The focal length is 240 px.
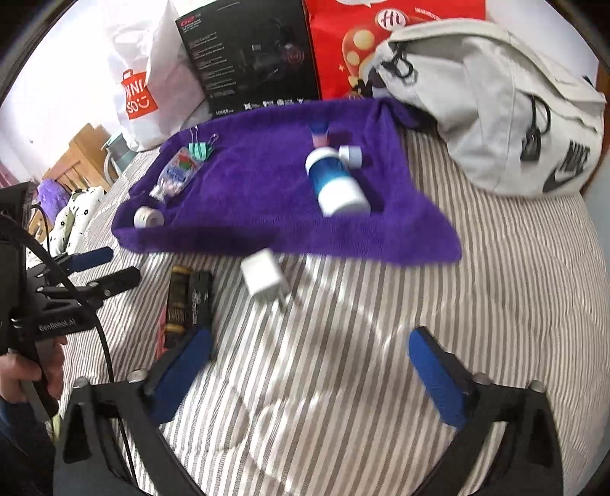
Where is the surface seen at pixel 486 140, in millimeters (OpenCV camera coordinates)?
(159, -107, 146)

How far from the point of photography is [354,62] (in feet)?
0.703

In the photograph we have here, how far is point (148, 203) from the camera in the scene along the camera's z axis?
24.4cm

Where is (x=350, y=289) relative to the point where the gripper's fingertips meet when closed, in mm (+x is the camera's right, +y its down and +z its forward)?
(29, -15, 42)

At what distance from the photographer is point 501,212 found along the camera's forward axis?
18.0cm

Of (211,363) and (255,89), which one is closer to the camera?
(211,363)

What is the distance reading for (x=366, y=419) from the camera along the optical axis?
0.125 metres

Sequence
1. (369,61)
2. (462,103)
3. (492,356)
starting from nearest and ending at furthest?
(492,356)
(462,103)
(369,61)

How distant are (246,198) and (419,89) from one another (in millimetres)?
207

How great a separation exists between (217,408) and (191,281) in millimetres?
109

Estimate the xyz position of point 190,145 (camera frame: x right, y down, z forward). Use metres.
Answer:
(-0.177, -0.169, 0.285)

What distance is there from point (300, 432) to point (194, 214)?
9.26 inches

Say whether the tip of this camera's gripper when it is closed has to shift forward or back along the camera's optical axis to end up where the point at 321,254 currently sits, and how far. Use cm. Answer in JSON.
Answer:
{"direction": "forward", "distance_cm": 5.5}

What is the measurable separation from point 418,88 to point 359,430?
0.283m

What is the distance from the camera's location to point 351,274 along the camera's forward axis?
6.97 inches

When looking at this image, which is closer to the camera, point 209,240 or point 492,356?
point 492,356

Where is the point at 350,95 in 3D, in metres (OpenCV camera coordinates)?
(0.055, -0.225, 0.263)

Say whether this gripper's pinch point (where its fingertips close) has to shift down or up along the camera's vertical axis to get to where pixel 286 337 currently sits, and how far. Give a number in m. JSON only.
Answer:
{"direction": "down", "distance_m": 0.020}

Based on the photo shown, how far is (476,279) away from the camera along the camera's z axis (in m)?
0.156

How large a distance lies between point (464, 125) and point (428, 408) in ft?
0.819

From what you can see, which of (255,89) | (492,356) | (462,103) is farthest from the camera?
(255,89)

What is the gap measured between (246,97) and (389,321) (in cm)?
39.0

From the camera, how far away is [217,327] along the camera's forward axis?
0.174 metres

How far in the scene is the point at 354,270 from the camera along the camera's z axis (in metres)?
0.178

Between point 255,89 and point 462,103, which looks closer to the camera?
point 462,103

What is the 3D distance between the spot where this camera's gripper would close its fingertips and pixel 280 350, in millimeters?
46

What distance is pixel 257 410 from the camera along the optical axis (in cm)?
13.9
